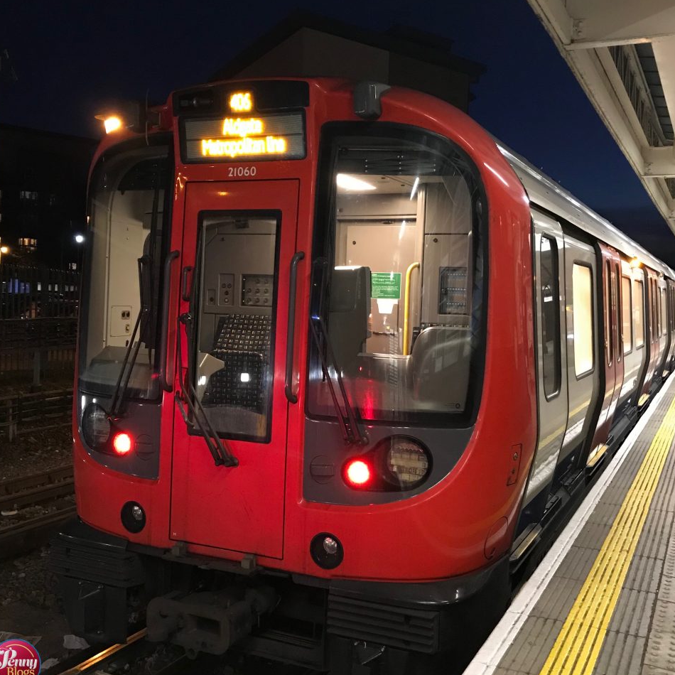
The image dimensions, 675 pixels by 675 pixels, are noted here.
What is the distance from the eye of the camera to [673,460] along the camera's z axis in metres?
7.26

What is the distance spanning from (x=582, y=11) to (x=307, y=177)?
3818 mm

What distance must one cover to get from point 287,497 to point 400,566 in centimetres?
59

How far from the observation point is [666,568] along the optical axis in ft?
14.1

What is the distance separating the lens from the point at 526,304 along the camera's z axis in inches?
140

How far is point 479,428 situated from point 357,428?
1.74ft

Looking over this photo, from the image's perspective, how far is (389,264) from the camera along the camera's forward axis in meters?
3.94

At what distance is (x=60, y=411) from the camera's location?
36.6 feet

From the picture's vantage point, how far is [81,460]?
3904 millimetres

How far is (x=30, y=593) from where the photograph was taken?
201 inches

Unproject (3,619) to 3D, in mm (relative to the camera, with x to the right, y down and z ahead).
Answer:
(-2106, 1779, 4701)

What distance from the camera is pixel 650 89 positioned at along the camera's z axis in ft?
29.3

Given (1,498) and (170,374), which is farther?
(1,498)

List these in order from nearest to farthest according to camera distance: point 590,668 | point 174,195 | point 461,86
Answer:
point 590,668
point 174,195
point 461,86

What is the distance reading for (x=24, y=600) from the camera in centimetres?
498

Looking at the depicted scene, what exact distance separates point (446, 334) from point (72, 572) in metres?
2.27

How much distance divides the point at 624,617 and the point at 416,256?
206 cm

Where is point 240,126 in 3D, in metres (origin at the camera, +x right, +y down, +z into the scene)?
(-0.46, -1.01, 3.53)

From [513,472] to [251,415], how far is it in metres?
1.27

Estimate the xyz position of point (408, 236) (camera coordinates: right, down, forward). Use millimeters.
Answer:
(377, -535, 3909)

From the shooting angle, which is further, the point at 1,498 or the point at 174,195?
the point at 1,498

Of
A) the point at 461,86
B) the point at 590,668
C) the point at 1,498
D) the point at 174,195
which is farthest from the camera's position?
the point at 461,86
